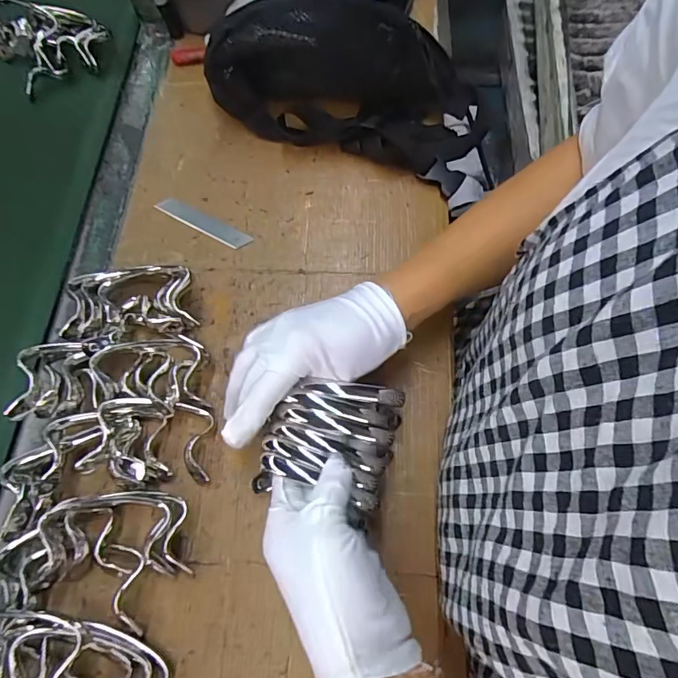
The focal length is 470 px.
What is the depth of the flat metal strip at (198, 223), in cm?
45.7
